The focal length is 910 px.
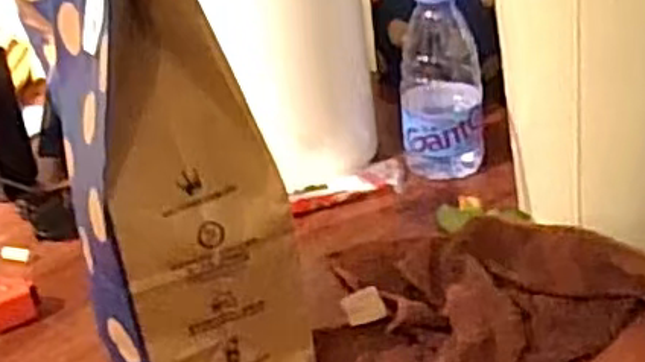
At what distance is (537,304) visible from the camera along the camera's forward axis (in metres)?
0.560

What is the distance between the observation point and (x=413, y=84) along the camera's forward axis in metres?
0.727

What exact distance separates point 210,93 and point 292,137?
0.952 feet

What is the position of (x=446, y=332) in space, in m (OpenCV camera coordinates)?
(0.072, 0.088, 0.530)

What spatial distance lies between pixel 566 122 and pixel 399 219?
17.0 cm

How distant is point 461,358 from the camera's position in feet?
1.630

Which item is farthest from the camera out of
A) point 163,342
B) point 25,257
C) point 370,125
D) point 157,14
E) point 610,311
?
point 370,125

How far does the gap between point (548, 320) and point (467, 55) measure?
0.241 metres

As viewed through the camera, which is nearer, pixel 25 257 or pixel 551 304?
pixel 551 304

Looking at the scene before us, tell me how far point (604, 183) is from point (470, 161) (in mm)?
176

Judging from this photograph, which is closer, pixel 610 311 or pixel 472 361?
pixel 472 361

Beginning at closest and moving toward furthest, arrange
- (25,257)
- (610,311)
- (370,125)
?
1. (610,311)
2. (25,257)
3. (370,125)

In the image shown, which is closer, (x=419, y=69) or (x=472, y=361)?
(x=472, y=361)

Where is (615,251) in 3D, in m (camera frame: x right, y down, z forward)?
(0.182, 0.044, 0.570)

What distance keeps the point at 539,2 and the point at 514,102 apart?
84mm

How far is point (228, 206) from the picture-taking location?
1.543ft

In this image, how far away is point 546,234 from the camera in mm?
605

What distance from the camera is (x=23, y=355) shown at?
0.588 m

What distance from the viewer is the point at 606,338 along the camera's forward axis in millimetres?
541

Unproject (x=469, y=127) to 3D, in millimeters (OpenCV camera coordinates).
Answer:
(116, -43, 722)

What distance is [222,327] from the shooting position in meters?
0.495

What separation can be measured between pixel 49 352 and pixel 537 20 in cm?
38.0

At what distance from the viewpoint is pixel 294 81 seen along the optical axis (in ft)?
2.367
